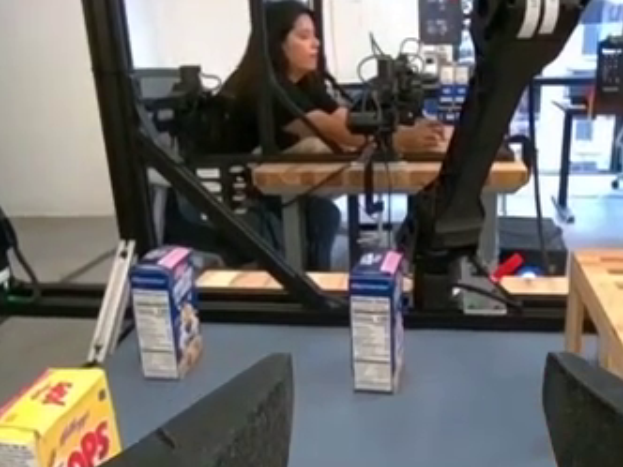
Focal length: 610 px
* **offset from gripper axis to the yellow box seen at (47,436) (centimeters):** left by 19.1, then down by 14.4
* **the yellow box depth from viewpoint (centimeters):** 33.4
